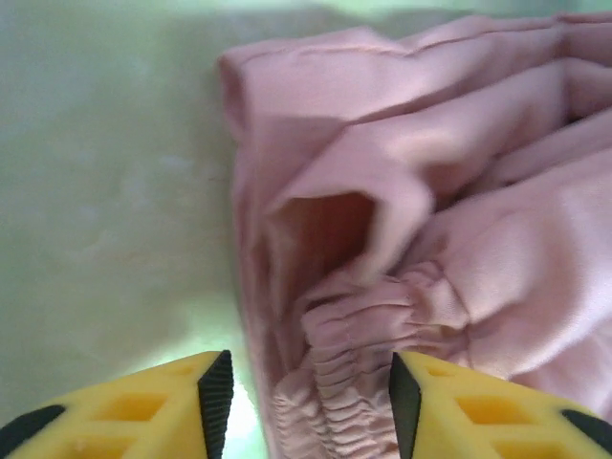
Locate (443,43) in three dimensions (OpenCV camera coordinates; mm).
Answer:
(46, -62, 125)

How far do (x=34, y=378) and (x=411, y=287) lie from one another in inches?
3.67

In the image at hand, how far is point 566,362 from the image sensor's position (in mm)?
120

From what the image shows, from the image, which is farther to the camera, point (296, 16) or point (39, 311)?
point (296, 16)

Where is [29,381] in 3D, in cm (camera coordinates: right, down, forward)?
(-6.4, 3.5, 8.5)

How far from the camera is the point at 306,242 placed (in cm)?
10.3

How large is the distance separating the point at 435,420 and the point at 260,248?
0.059 meters

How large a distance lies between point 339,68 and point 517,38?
8.9cm

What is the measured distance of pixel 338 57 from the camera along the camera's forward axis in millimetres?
100

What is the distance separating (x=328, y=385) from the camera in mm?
96

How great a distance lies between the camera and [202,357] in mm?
85

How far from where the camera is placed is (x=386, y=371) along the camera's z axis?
0.309 feet

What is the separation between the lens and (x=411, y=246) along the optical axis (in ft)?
0.356

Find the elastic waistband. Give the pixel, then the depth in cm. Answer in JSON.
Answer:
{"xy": [358, 335], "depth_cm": 9.5}

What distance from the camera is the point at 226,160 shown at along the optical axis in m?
0.106

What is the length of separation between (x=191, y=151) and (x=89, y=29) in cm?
3.5
